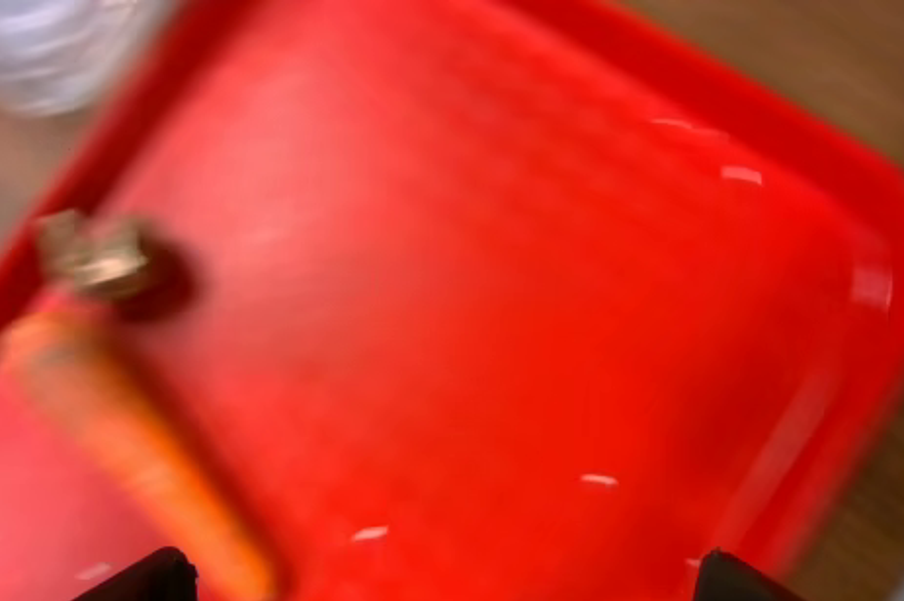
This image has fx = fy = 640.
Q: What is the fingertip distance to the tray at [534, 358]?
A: 153 mm
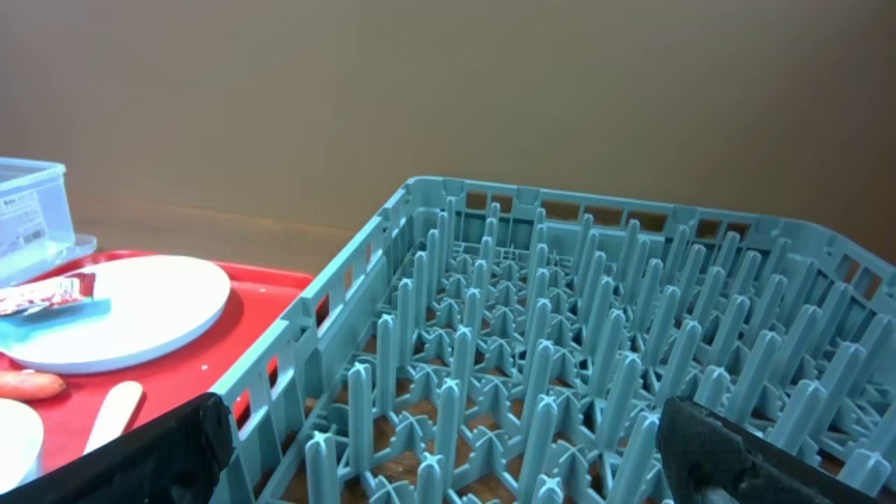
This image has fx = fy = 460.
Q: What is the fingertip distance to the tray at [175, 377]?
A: 355 mm
